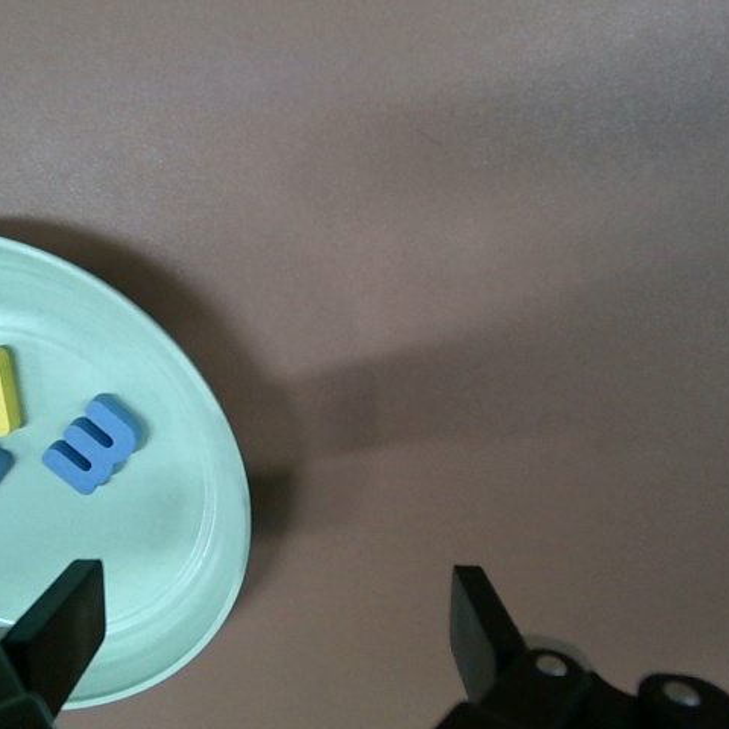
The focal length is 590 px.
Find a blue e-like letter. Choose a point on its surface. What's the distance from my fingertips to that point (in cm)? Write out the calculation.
Where the fingertips would meet: at (279, 593), depth ≈ 16.4 cm
Blue e-like letter: at (93, 444), depth ≈ 22.2 cm
Forward = object depth - fingertip depth = 22.2 - 16.4 = 5.8 cm
Right of the fingertips ≈ -7.4 cm
Down from the fingertips ≈ -3.5 cm
Distance = √(forward² + right² + down²) = √(5.8² + (-7.4)² + (-3.5)²) = 10.0 cm
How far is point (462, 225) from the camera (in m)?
0.202
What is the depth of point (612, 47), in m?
0.182
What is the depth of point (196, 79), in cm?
19.1
